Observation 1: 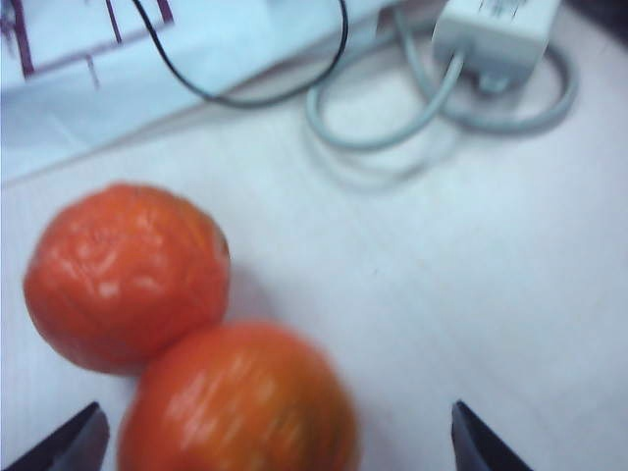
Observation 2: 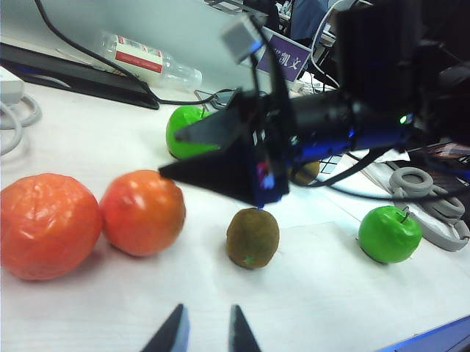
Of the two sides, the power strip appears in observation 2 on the left.
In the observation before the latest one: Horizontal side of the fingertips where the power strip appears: right
